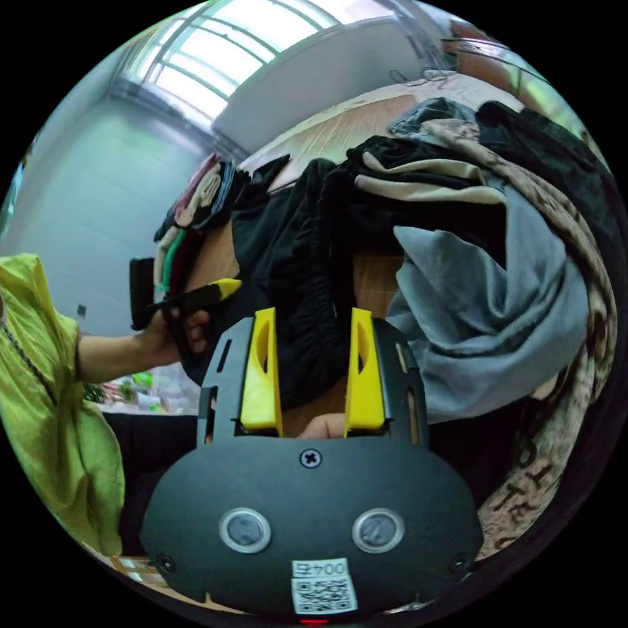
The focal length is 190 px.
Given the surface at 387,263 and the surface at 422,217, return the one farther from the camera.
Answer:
the surface at 387,263
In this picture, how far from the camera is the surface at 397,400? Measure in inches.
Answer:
2.6 inches
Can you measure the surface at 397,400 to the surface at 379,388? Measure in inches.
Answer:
0.4 inches
